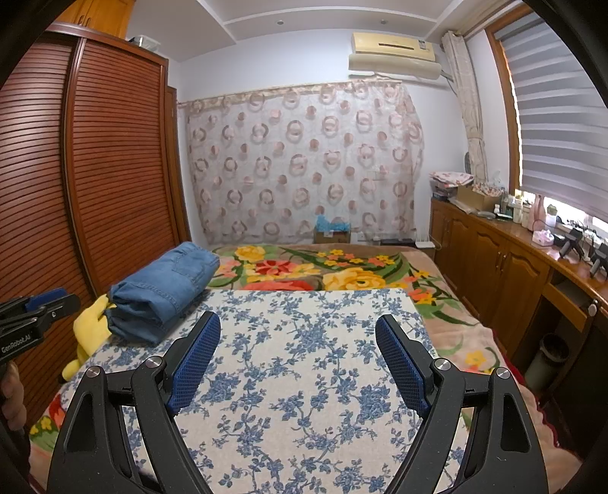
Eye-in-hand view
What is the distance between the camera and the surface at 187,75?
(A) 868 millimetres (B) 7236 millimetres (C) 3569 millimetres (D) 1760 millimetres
D
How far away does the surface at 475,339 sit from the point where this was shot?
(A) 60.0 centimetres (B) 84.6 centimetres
A
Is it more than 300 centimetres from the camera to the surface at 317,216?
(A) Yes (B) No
B
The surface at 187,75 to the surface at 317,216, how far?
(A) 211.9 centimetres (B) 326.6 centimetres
A
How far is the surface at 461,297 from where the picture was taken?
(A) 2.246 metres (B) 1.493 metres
B
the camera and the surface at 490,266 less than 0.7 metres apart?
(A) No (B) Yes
A
